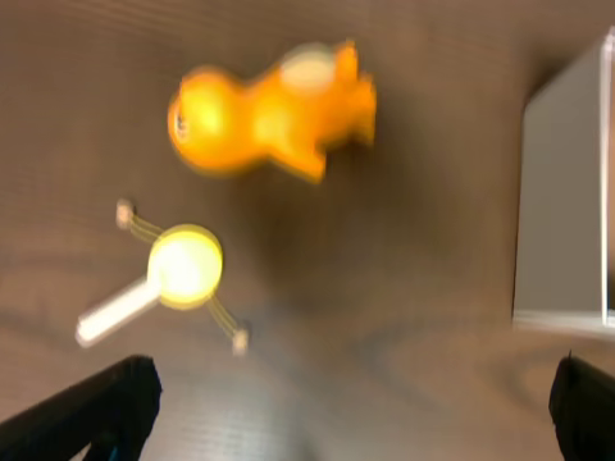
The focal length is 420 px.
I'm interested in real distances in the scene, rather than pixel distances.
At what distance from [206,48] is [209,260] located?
0.574ft

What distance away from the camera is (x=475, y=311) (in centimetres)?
31.1

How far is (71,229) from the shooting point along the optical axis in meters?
0.312

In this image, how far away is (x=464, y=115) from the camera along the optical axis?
0.344 metres

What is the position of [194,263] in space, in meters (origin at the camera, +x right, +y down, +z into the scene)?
(-0.079, 0.023, 0.303)

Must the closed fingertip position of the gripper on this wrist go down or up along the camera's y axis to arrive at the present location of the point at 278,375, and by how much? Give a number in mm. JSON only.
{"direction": "down", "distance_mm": 69}

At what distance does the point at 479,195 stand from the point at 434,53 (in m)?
0.132

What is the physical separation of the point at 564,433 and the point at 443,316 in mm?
233

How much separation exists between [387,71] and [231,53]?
0.427ft

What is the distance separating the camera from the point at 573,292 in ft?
0.805

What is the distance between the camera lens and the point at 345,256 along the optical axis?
316 mm

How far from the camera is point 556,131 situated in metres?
0.295

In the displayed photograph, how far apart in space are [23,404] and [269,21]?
0.334 metres

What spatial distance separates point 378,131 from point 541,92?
0.136m

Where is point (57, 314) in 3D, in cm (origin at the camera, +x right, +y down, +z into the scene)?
(-17.0, 5.7, 30.1)

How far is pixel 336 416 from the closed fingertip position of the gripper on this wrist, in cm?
22.1

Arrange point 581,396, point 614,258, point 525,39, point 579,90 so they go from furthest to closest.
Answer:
point 525,39, point 614,258, point 579,90, point 581,396

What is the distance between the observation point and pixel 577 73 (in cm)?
27.5

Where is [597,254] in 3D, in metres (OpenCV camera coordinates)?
(0.175, 0.014, 0.233)

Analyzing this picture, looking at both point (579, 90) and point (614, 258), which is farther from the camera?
point (614, 258)

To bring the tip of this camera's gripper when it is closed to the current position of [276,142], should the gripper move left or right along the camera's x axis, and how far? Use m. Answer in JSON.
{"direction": "left", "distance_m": 0.029}

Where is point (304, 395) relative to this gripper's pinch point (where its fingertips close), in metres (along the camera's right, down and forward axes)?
(-0.010, 0.083, 0.200)

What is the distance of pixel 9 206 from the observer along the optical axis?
314mm

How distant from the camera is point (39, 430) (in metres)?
0.067

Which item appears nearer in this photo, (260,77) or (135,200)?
(135,200)

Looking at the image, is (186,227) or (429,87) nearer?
(186,227)

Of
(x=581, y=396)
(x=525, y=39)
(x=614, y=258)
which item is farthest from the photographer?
(x=525, y=39)
